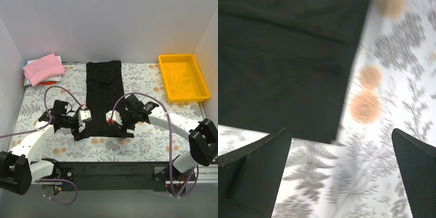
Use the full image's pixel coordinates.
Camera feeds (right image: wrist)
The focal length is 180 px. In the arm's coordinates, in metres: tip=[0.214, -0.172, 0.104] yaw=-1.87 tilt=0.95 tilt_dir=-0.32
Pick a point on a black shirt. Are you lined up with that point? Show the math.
Black shirt: at (278, 63)
Going straight down, the gripper lands at: (339, 129)
Gap right in the picture ≈ -0.081 m
Gap up in the picture ≈ 0.085 m
Picture right, in the arm's axes = (cos(yaw), sin(yaw)) = (cos(-1.87), sin(-1.87)) = (-0.295, -0.956)
Picture up, in the arm's axes = (-sin(yaw), cos(yaw)) = (0.956, -0.295)
Move = gap right · picture right + gap up · picture up = -0.081 · (-0.295, -0.956) + 0.085 · (0.956, -0.295) = (0.105, 0.052) m
Goal = tip + move = (0.214, -0.172) + (0.105, 0.052) = (0.319, -0.120) m
Distance to move = √(0.105² + 0.052²) = 0.117 m
Lined up (within 0.02 m)? 0.117 ≥ 0.02, so no
